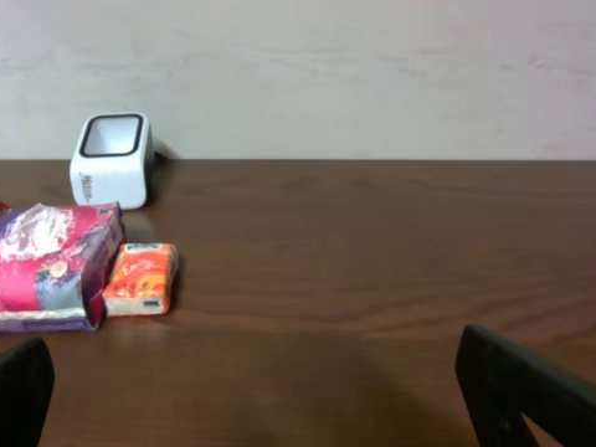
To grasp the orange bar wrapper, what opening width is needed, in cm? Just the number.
5.1

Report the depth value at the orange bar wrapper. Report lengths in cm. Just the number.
34.4

